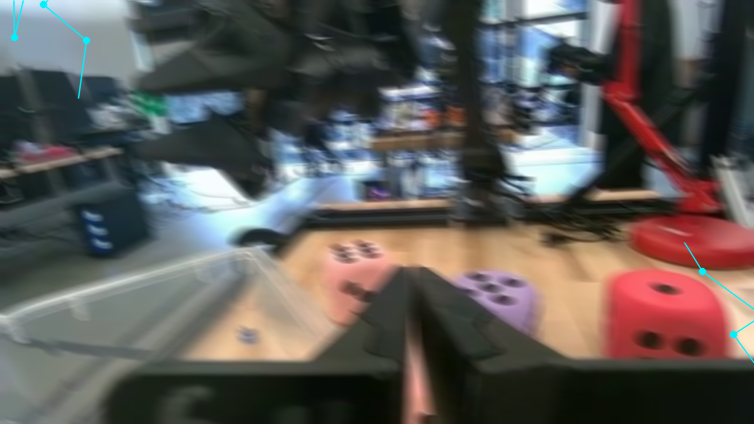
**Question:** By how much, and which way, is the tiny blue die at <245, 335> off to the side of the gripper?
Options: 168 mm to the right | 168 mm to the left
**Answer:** 168 mm to the left

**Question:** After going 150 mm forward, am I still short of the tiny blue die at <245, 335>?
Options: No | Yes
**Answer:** Yes

